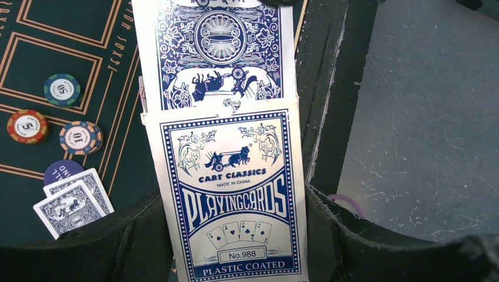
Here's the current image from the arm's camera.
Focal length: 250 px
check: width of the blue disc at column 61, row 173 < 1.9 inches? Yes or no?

Yes

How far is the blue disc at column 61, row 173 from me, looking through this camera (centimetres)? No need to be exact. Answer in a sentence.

The distance from the camera to the blue disc at column 61, row 173 is 31 centimetres.

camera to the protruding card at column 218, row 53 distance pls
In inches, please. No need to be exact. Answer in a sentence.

Along the camera's viewing axis, the protruding card at column 218, row 53 is 4 inches out.

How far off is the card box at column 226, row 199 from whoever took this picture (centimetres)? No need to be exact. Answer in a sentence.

In this image, the depth of the card box at column 226, row 199 is roughly 11 centimetres.

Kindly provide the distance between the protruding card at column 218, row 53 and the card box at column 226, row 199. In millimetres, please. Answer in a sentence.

Measured in 3D, the distance from the protruding card at column 218, row 53 to the card box at column 226, row 199 is 61 millimetres.

